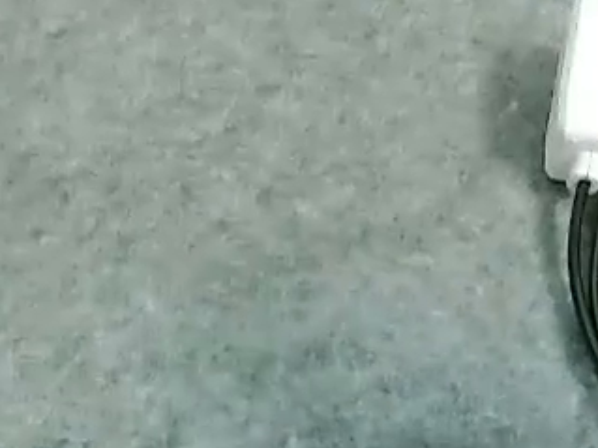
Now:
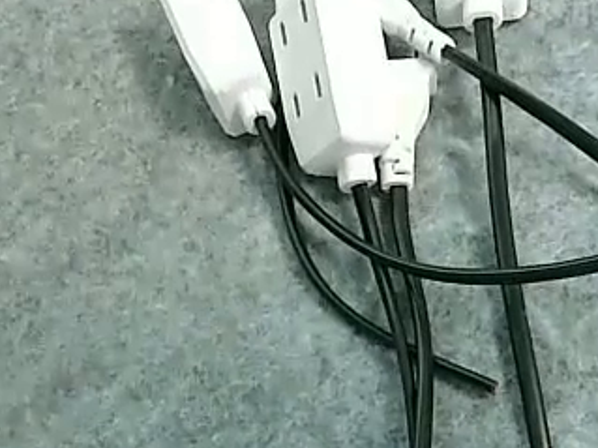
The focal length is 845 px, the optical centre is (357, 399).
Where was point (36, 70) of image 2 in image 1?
[383, 48]
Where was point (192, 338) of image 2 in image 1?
[459, 356]
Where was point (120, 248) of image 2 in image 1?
[414, 243]
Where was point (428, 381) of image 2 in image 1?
out of view
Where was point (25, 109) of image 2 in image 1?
[361, 81]
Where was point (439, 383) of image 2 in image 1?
out of view
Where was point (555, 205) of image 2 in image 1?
out of view
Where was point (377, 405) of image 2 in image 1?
out of view
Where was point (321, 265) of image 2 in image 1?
out of view
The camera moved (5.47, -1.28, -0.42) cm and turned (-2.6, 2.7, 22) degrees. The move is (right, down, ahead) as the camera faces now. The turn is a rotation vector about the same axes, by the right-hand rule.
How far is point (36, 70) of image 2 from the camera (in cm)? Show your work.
Match in image 1: (383, 48)
Lens distortion: small
Without the rotation = (383, 48) rotated by (2.6, -2.7, -22) degrees = (200, 26)
Shift in x = 200 - 36 = 164 px
Pixels from centre = 200 - 357 = -157 px
Depth = (focal length * move right - pixels from centre * move ahead) / shift = (845 * 5.47 - (-157) * (-0.42)) / 164 = (4622.15 - 65.94) / 164 = 4556.21 / 164 = 27.8 cm
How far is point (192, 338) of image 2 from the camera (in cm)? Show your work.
Match in image 1: (459, 356)
Lens distortion: small
Without the rotation = (459, 356) rotated by (2.6, -2.7, -22) degrees = (389, 291)
Shift in x = 389 - 192 = 197 px
Pixels from centre = 389 - 357 = 32 px
Depth = (focal length * move right - pixels from centre * move ahead) / shift = (845 * 5.47 - 32 * (-0.42)) / 197 = (4622.15 - (-13.44)) / 197 = 4635.59 / 197 = 23.5 cm
